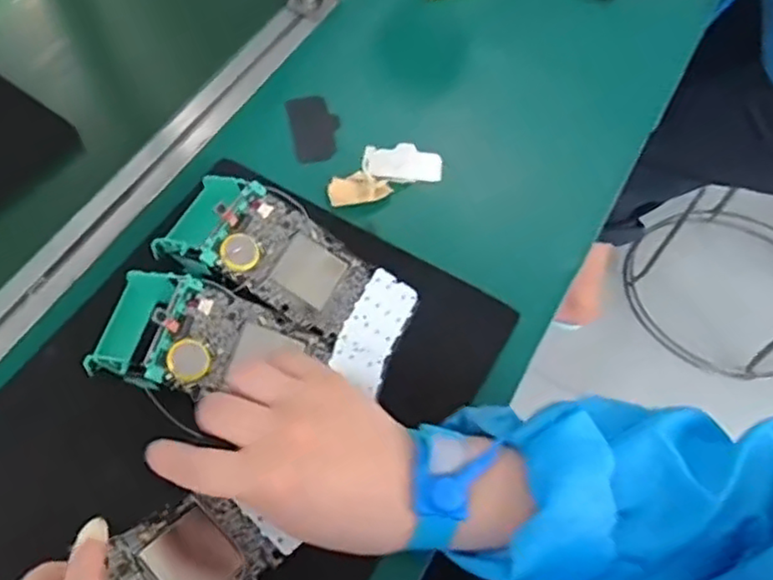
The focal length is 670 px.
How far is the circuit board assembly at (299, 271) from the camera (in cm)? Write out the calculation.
Opposite edges: (187, 205), (398, 341)
Real size ≈ 17.0 cm
Size in the image = sqrt((398 - 187)^2 + (341 - 205)^2) = 251 px
Depth = focal length * real size / size in the image = 670 * 17.0 / 251 = 45.4 cm
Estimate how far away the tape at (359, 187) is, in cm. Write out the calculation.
Opposite edges: (326, 196), (392, 186)
Real size ≈ 5.1 cm
Size in the image = sqrt((392 - 326)^2 + (196 - 186)^2) = 67 px
Depth = focal length * real size / size in the image = 670 * 5.1 / 67 = 51.0 cm
